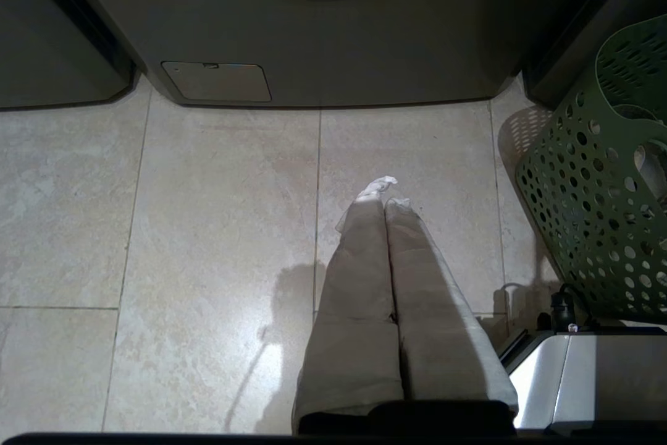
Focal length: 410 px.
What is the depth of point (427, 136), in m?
0.767
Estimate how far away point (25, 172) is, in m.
0.720
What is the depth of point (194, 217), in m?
0.714
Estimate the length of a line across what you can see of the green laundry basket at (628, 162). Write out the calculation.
Real span ≈ 37.6 cm
Endpoints: (628, 27), (628, 319)
Apparent span = 319 − 27 = 292 px
